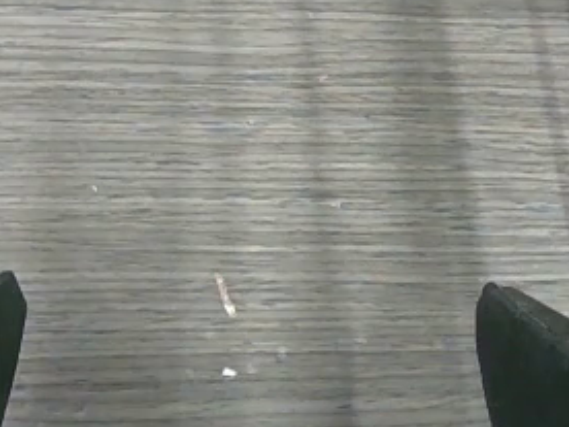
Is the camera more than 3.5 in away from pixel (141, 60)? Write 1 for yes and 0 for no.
1
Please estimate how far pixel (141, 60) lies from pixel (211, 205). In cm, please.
around 4.3 cm
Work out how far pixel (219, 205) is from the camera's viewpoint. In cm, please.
around 19.4 cm
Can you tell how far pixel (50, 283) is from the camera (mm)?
around 182 mm
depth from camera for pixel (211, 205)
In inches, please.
around 7.6 in
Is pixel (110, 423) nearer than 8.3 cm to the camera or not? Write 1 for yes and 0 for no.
0
